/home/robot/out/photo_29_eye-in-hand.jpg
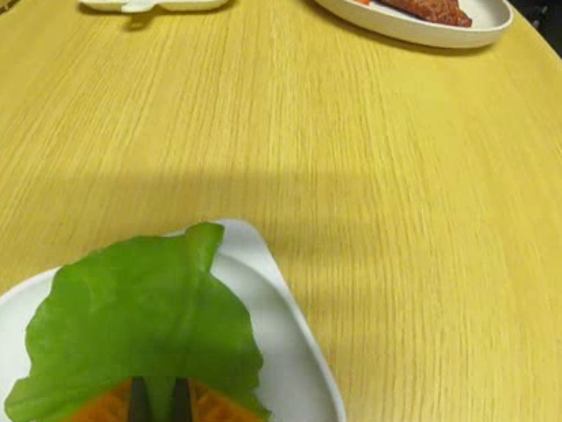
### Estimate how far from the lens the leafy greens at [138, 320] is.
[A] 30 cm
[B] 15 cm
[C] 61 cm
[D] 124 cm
B

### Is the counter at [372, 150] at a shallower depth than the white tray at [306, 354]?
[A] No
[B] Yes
A

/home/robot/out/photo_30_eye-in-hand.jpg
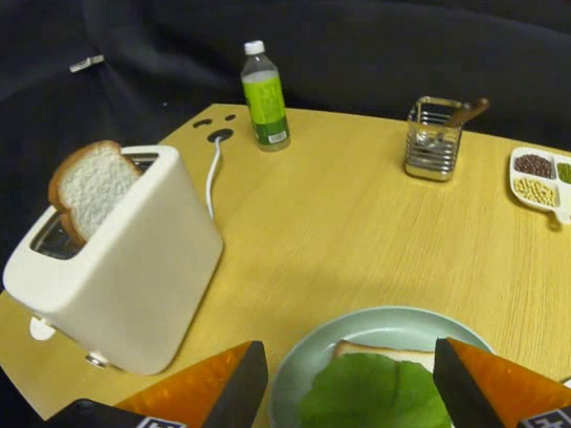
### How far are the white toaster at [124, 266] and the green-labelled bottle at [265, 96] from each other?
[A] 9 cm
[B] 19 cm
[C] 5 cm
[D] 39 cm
D

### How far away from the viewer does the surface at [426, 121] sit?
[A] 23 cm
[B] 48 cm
B

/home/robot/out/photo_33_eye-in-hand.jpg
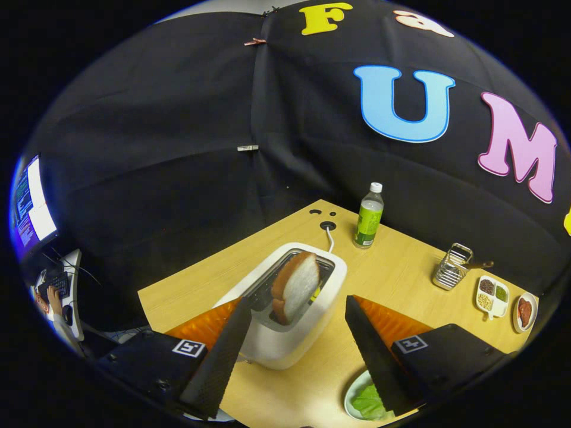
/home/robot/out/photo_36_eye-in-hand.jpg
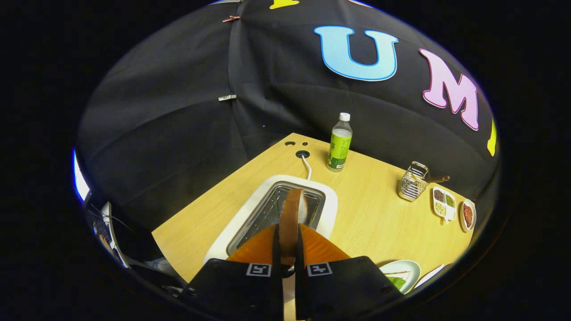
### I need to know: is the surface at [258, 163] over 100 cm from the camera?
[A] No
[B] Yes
A

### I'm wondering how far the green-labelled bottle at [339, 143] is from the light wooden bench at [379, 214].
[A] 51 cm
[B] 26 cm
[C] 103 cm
B

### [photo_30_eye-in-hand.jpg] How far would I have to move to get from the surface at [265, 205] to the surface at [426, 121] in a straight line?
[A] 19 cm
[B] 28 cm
B

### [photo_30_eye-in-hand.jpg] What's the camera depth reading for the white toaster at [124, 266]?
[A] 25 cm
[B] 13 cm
A

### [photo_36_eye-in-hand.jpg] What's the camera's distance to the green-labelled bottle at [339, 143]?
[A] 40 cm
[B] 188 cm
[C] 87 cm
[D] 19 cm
A

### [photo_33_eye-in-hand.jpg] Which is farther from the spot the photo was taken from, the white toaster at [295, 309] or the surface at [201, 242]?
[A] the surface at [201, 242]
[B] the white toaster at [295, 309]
A

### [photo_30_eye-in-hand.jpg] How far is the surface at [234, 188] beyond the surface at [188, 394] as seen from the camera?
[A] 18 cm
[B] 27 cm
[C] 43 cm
C

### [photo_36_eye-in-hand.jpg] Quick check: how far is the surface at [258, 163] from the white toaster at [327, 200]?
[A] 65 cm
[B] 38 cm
B

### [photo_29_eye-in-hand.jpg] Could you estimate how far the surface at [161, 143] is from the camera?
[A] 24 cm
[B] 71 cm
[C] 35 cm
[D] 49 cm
A

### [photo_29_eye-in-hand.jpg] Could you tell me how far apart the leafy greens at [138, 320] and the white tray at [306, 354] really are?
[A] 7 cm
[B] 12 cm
A

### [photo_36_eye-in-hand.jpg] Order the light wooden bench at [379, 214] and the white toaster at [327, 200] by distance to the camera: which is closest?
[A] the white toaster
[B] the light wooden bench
A

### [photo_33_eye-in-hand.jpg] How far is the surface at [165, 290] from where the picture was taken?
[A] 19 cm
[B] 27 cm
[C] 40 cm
C

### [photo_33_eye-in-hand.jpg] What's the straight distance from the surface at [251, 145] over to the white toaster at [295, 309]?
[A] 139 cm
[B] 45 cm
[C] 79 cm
C

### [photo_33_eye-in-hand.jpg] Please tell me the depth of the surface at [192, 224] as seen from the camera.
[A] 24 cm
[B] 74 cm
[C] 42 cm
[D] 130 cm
B

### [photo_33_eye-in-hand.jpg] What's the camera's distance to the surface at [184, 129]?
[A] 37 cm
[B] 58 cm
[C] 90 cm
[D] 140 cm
B

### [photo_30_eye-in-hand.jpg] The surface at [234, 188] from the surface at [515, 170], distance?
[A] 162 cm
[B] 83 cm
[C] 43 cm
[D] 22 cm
C

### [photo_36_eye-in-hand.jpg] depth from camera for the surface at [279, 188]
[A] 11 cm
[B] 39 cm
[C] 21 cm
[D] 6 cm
C

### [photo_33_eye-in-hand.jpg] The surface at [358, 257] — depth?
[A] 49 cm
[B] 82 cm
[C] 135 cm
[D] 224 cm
A

